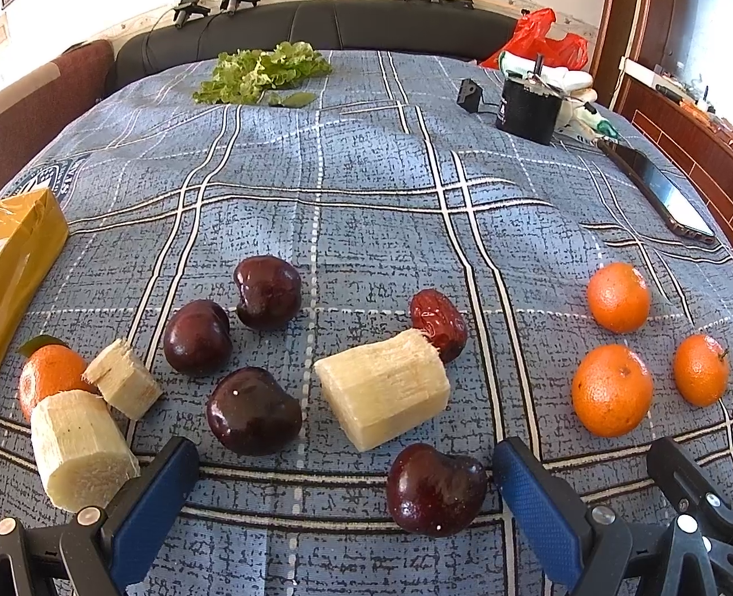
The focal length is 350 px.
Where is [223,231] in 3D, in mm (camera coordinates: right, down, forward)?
(-73, -36, 169)

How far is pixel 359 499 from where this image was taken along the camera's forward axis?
0.096 meters

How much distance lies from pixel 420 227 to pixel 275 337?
9.4cm

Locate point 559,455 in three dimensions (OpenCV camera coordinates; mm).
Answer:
(74, 56, 107)

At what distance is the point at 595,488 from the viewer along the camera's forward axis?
0.097m

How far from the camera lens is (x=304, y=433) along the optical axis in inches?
4.33

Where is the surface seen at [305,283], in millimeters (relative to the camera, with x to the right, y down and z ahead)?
(-26, -7, 152)

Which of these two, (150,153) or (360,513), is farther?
(150,153)

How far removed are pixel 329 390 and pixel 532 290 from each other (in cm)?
11.2

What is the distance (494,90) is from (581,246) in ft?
1.043

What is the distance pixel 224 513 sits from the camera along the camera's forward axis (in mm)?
89

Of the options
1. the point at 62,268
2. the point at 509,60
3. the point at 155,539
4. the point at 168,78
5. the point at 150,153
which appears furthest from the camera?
the point at 168,78

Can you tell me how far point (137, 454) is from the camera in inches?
3.88

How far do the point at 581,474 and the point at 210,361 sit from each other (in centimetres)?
14.5

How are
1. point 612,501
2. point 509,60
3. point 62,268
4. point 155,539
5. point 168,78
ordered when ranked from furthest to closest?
point 168,78, point 509,60, point 62,268, point 612,501, point 155,539

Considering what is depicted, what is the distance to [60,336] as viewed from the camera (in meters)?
0.127

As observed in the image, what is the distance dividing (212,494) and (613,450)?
155mm

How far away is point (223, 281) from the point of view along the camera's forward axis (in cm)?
15.1

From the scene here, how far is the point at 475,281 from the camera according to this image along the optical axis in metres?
0.156

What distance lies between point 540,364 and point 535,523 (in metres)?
0.074

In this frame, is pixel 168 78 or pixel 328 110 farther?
pixel 168 78

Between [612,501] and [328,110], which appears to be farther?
[328,110]

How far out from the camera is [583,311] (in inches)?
5.98
